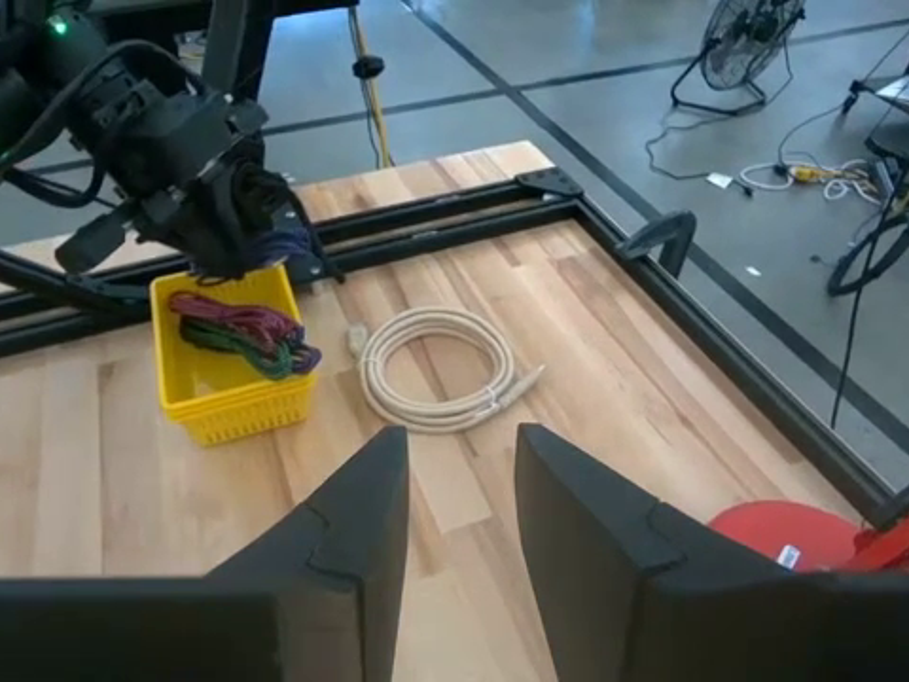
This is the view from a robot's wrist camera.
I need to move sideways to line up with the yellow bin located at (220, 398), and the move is 0.146 m left.
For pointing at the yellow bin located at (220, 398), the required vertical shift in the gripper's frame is down.
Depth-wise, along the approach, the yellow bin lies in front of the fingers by 0.305 m.
